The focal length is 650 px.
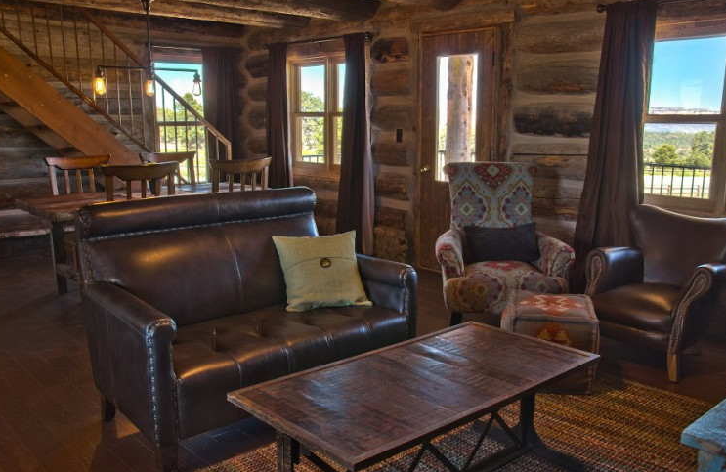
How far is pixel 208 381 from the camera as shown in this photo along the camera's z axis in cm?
246

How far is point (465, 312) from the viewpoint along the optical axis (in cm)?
397

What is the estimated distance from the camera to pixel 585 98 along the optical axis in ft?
15.0

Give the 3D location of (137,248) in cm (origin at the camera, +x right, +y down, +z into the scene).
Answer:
(-102, 6, 294)

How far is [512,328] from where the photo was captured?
10.6 ft

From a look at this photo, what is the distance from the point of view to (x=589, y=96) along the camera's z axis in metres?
4.56

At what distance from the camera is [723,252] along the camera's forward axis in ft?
11.9

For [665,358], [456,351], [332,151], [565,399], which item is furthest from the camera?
[332,151]

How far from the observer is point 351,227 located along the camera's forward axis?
20.6ft

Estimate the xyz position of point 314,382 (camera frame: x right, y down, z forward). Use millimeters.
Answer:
(-164, 491, 2164)

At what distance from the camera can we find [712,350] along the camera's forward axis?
3882mm

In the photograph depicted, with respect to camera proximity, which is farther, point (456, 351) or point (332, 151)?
point (332, 151)

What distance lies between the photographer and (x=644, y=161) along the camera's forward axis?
4459mm

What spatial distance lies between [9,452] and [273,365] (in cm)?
115

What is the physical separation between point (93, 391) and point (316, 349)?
128 cm

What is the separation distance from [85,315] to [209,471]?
0.90m

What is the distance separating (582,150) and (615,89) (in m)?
0.53

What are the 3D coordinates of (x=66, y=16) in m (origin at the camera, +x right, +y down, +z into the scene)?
(-2.95, -2.19, 6.48)

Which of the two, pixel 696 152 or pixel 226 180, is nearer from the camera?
pixel 696 152

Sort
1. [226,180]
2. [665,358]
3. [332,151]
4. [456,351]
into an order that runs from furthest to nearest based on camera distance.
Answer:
[226,180] > [332,151] > [665,358] > [456,351]

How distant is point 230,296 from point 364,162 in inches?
125

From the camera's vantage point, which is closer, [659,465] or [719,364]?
[659,465]

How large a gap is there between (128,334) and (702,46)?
380cm
